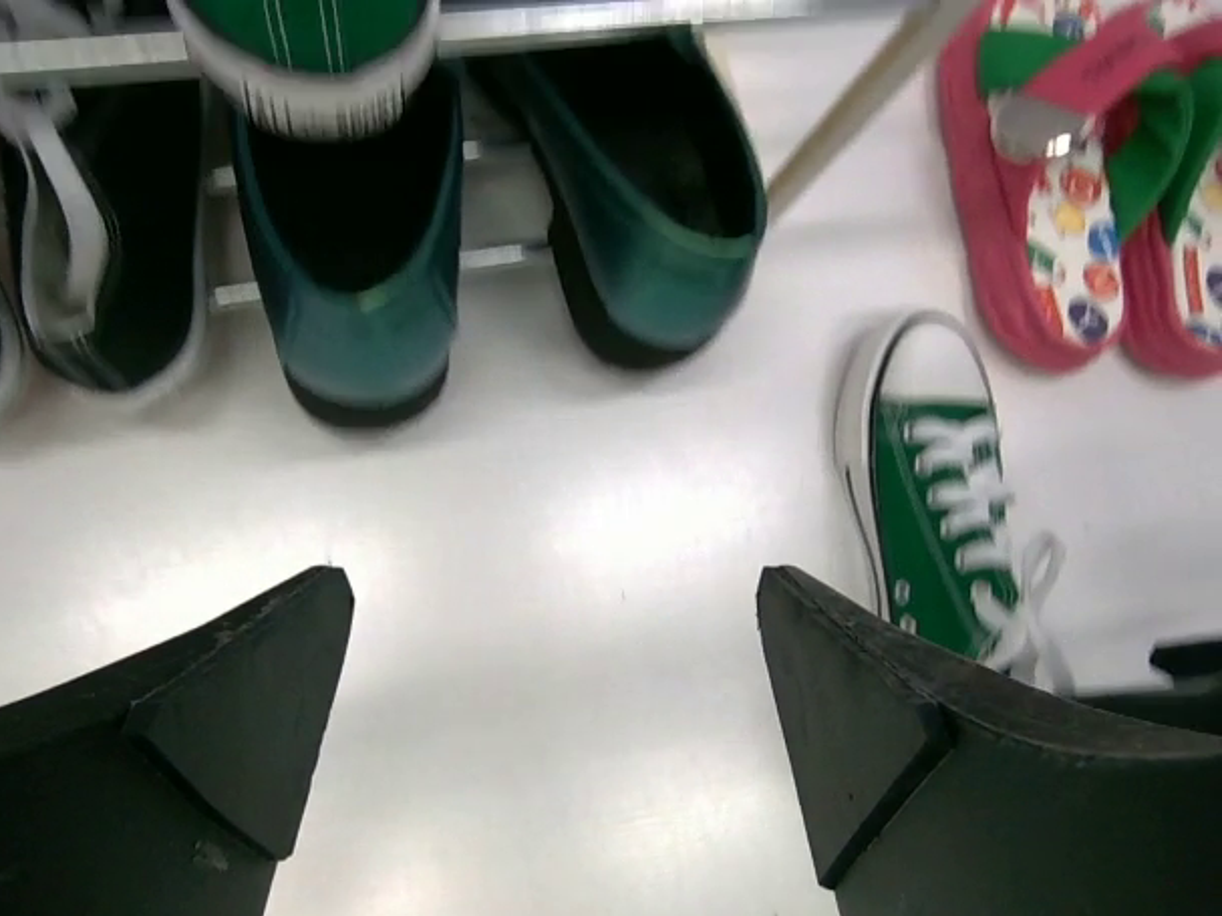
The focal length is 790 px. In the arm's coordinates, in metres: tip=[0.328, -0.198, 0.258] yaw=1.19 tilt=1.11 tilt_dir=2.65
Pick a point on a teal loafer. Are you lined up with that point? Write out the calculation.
Teal loafer: pixel (633, 125)
Spot straight below the gripper: (463, 632)
Gap right in the picture ≈ 0.055 m
Gap up in the picture ≈ 0.198 m
Picture right, in the arm's axes = (cos(yaw), sin(yaw)) = (cos(1.19), sin(1.19)) = (0.372, 0.928)
Picture up, in the arm's axes = (-sin(yaw), cos(yaw)) = (-0.928, 0.372)
Move = gap right × picture right + gap up × picture up = 0.055 × (0.372, 0.928) + 0.198 × (-0.928, 0.372) = (-0.163, 0.125) m
Target = tip + move = (0.328, -0.198) + (-0.163, 0.125) = (0.165, -0.073) m
Distance to move = √((-0.163)² + 0.125²) = 0.205 m
Lined up (within 0.02 m)? 0.205 ≥ 0.02, so no
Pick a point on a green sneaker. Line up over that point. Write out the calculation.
Green sneaker: pixel (317, 69)
Spot straight below the gripper: (463, 632)
Gap right in the picture ≈ -0.053 m
Gap up in the picture ≈ 0.122 m
Picture right, in the arm's axes = (cos(yaw), sin(yaw)) = (cos(1.19), sin(1.19)) = (0.372, 0.928)
Picture up, in the arm's axes = (-sin(yaw), cos(yaw)) = (-0.928, 0.372)
Move = gap right × picture right + gap up × picture up = -0.053 × (0.372, 0.928) + 0.122 × (-0.928, 0.372) = (-0.133, -0.004) m
Target = tip + move = (0.328, -0.198) + (-0.133, -0.004) = (0.195, -0.202) m
Distance to move = √((-0.133)² + (-0.004)²) = 0.133 m
Lined up before moving (within 0.02 m)? 0.133 ≥ 0.02, so no
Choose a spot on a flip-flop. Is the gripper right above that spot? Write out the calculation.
Flip-flop: pixel (1049, 222)
Spot straight below the gripper: (463, 632)
Gap right in the picture ≈ 0.327 m
Gap up in the picture ≈ 0.231 m
Picture right, in the arm's axes = (cos(yaw), sin(yaw)) = (cos(1.19), sin(1.19)) = (0.372, 0.928)
Picture up, in the arm's axes = (-sin(yaw), cos(yaw)) = (-0.928, 0.372)
Move = gap right × picture right + gap up × picture up = 0.327 × (0.372, 0.928) + 0.231 × (-0.928, 0.372) = (-0.093, 0.389) m
Target = tip + move = (0.328, -0.198) + (-0.093, 0.389) = (0.235, 0.191) m
Distance to move = √((-0.093)² + 0.389²) = 0.400 m
Lined up (within 0.02 m)? 0.400 ≥ 0.02, so no
